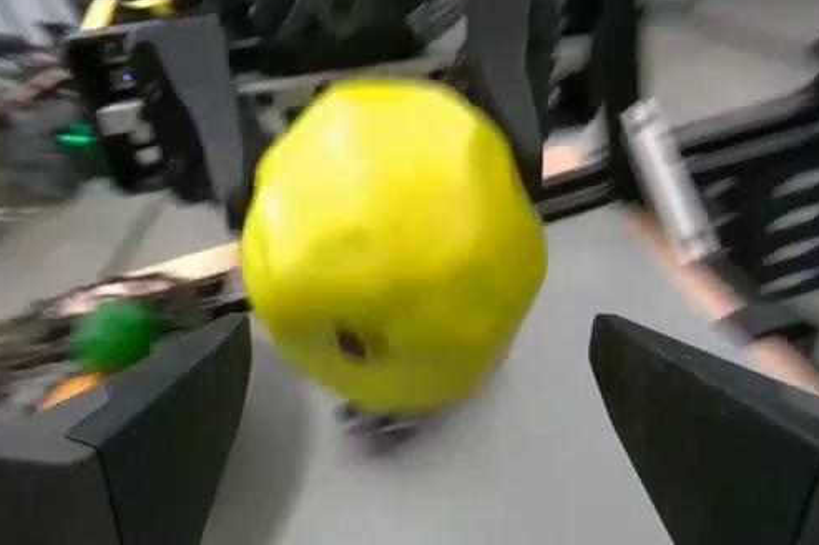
Determine if the green fruit at 117,334 is positioned left of the end effector. Answer yes or no.
Answer:
Yes
With 20 centimeters more along my pointing direction, would I still be short of the green fruit at 117,334? Answer yes or no.
Answer:
Yes
